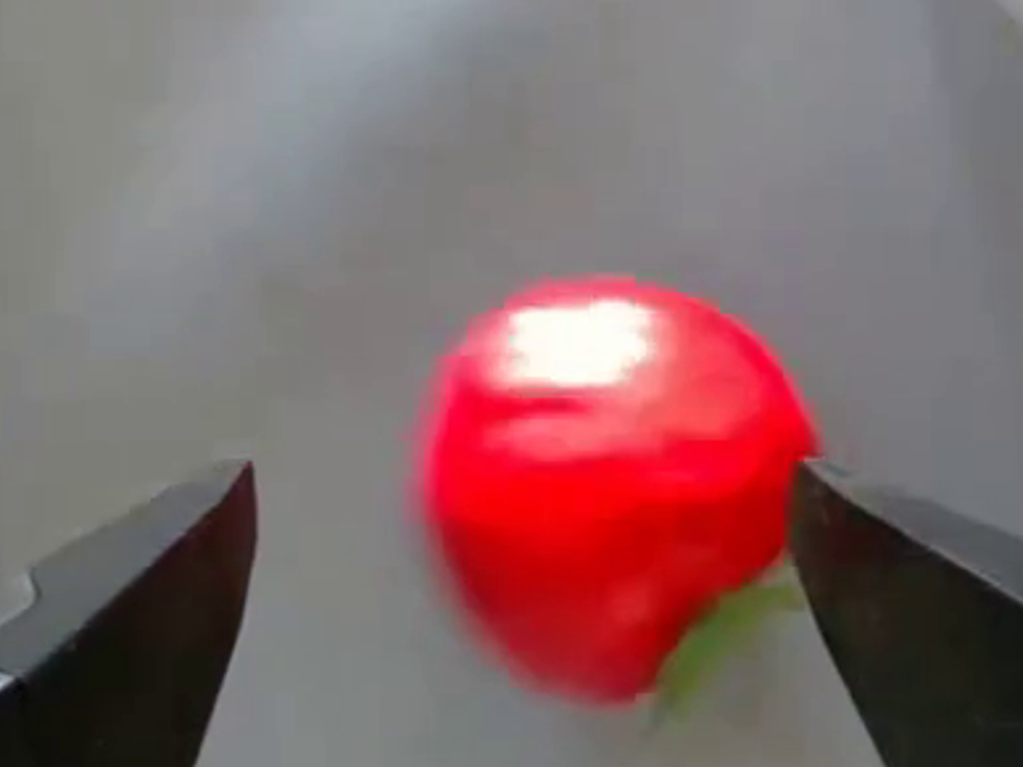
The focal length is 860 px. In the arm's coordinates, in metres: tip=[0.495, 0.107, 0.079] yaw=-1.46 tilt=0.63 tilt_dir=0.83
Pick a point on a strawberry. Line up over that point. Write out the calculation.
Strawberry: pixel (605, 512)
Spot straight below the gripper: (592, 504)
Gap right in the picture ≈ 0.002 m
Gap up in the picture ≈ -0.001 m
Picture right, in the arm's axes = (cos(yaw), sin(yaw)) = (cos(-1.46), sin(-1.46)) = (0.111, -0.994)
Picture up, in the arm's axes = (-sin(yaw), cos(yaw)) = (0.994, 0.111)
Move = gap right * picture right + gap up * picture up = 0.002 * (0.111, -0.994) + (-0.001) * (0.994, 0.111) = (-0.001, -0.002) m
Goal = tip + move = (0.495, 0.107) + (-0.001, -0.002) = (0.494, 0.105) m
Length of the move = sqrt((-0.001)^2 + (-0.002)^2) = 0.002 m
Lined up to begin with (within 0.02 m)? 0.002 < 0.02, so yes
